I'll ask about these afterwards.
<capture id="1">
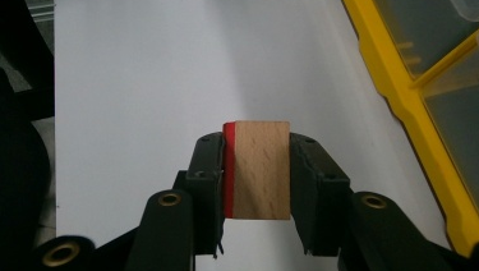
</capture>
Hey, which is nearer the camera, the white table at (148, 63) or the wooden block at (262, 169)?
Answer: The wooden block.
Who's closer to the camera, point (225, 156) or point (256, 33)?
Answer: Point (225, 156).
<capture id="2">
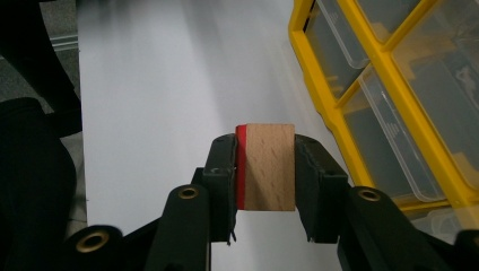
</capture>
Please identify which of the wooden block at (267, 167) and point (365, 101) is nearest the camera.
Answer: The wooden block at (267, 167).
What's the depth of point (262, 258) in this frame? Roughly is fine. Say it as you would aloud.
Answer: Twenty-five centimetres.
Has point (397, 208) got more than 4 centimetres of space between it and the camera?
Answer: Yes.
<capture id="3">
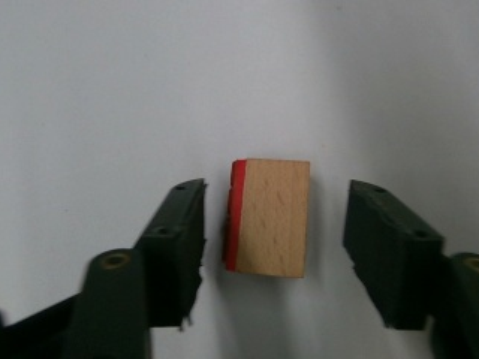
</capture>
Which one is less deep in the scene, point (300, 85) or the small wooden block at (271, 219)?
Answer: The small wooden block at (271, 219).
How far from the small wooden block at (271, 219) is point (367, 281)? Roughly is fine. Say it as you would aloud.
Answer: Three centimetres.
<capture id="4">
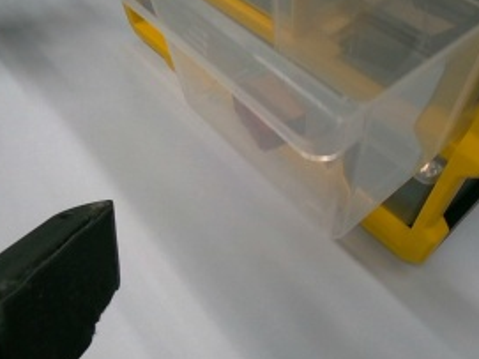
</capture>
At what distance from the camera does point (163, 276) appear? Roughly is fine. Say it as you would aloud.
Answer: Twenty-nine centimetres.
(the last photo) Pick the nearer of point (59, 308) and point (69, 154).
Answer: Point (59, 308).
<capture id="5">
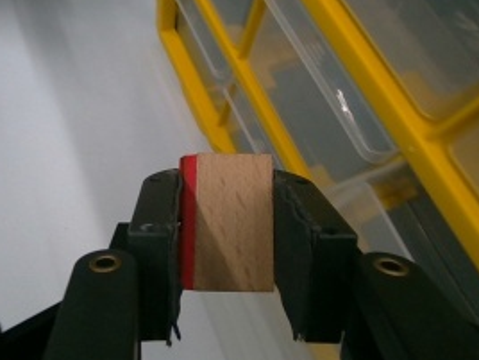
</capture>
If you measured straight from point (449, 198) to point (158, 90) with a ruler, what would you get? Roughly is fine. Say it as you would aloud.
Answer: Thirty centimetres.
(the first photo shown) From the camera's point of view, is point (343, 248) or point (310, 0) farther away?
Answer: Point (310, 0).
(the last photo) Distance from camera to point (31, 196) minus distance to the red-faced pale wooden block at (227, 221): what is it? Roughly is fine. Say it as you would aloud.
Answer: Twenty-four centimetres.
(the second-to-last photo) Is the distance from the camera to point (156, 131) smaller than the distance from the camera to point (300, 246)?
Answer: No.
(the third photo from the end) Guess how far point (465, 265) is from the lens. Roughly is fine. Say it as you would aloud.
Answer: Six centimetres.
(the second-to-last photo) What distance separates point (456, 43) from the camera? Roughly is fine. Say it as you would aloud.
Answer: Ten centimetres.
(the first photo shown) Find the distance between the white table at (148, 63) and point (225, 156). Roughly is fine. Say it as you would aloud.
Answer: Twenty centimetres.
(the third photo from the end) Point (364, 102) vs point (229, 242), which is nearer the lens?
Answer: Point (229, 242).
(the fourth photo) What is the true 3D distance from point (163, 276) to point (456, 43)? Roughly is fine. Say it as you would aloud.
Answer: Twenty-four centimetres.
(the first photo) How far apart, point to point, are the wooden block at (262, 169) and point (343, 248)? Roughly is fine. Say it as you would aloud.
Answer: Three centimetres.
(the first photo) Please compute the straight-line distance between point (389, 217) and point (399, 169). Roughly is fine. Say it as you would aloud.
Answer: Nineteen centimetres.
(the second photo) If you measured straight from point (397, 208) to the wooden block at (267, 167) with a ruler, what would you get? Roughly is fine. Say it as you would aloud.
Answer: Four centimetres.
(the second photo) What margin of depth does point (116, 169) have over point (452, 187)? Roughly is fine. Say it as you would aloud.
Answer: Eleven centimetres.
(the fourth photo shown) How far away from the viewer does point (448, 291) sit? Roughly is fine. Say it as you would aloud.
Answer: Twenty-six centimetres.
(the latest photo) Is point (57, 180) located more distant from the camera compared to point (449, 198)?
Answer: Yes.
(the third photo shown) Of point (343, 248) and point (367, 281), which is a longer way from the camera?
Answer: Point (343, 248).
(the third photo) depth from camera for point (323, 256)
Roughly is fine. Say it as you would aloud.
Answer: Eleven centimetres.
